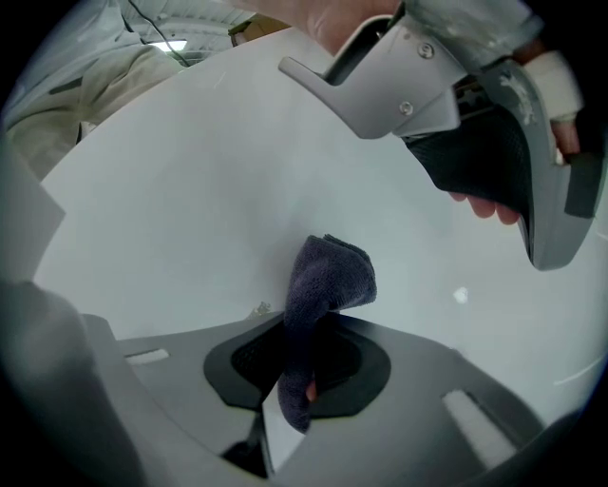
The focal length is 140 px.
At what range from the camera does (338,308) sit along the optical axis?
89 mm

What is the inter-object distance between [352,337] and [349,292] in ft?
0.097

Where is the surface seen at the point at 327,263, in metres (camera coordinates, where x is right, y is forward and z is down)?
(0.015, 0.090, 0.015)

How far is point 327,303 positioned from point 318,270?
21 millimetres

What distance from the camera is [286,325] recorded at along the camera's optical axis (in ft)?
0.274

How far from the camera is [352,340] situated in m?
0.062

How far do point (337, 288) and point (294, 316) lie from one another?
0.031 meters

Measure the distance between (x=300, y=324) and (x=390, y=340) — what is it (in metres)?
0.051

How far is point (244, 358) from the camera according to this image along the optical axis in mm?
55

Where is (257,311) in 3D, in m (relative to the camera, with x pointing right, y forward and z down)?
(-0.033, 0.096, 0.051)

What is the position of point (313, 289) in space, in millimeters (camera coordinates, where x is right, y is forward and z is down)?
(6, 83, 29)

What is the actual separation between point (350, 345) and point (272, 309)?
0.205 feet

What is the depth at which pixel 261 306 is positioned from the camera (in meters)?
0.099

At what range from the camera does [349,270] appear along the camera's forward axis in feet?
0.293

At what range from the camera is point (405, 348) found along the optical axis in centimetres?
4.6

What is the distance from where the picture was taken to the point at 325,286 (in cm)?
8.3

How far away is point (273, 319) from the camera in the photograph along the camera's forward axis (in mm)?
84

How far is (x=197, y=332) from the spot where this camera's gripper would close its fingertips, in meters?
0.069

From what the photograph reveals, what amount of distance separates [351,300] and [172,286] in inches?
4.59
